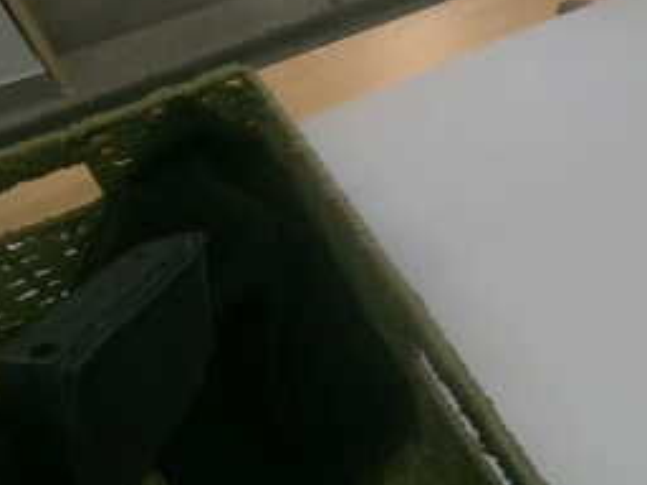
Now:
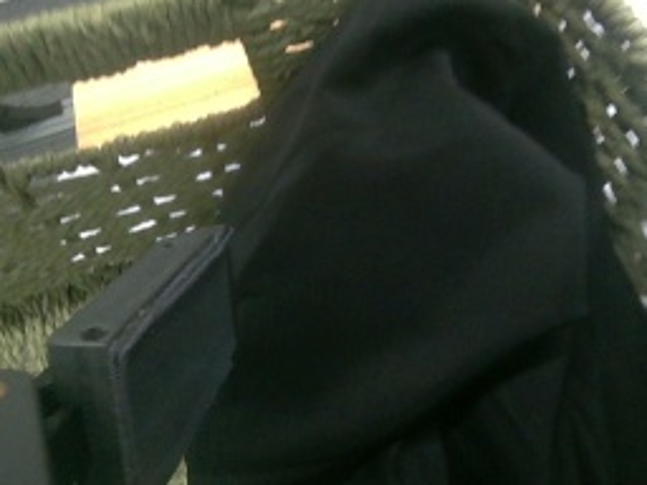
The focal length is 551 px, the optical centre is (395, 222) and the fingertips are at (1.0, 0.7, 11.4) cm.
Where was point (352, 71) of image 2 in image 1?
[144, 174]
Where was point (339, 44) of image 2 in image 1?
[140, 159]
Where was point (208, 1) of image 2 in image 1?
[60, 144]
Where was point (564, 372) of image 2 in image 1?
[286, 317]
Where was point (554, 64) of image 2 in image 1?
[264, 154]
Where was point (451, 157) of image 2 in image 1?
[203, 210]
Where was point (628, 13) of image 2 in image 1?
[292, 126]
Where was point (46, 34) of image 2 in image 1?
out of view
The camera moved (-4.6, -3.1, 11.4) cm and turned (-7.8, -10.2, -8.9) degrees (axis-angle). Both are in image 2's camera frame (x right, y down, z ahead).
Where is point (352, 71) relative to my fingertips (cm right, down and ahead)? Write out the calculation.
Match in image 1: (144, 174)
Lens distortion: small
With the camera's turn undone = (144, 174) rotated by (7.8, 10.2, 8.9) degrees = (265, 73)
Shift in x = 265 − 352 = -87 px
Pixels from centre = 265 − 395 = -130 px
Depth = (focal length × move right − pixels from centre × move ahead) / shift = (551 × (-4.6) − (-130) × 11.4) / (-87) = (-2534.6 − (-1482)) / (-87) = -1052.6 / (-87) = 12.1 cm
Right of the camera = (x − centre x) × depth / focal length = (352 − 395) × 12.1 / 551 = -0.9 cm
Down from the camera = (y − centre y) × depth / focal length = (71 − 222) × 12.1 / 551 = -3.3 cm
Offset = (right, down, depth) − fingertips = (-0.9, -3.3, 12.1) − (1.0, 0.7, 11.4) = (-1.9, -4.0, 0.7) cm
Between the fingers? no
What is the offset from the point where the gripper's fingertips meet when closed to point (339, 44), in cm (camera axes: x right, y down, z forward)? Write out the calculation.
Match in image 1: (140, 159)
Lens distortion: small
With the camera's turn undone = (140, 159) rotated by (7.8, 10.2, 8.9) degrees = (263, 57)
Shift in x = 263 − 339 = -76 px
Pixels from centre = 263 − 395 = -132 px
Depth = (focal length × move right − pixels from centre × move ahead) / shift = (551 × (-4.6) − (-132) × 11.4) / (-76) = (-2534.6 − (-1504.8)) / (-76) = -1029.8 / (-76) = 13.5 cm
Right of the camera = (x − centre x) × depth / focal length = (339 − 395) × 13.5 / 551 = -1.4 cm
Down from the camera = (y − centre y) × depth / focal length = (44 − 222) × 13.5 / 551 = -4.4 cm
Offset = (right, down, depth) − fingertips = (-1.4, -4.4, 13.5) − (1.0, 0.7, 11.4) = (-2.4, -5.1, 2.1) cm
Between the fingers? no
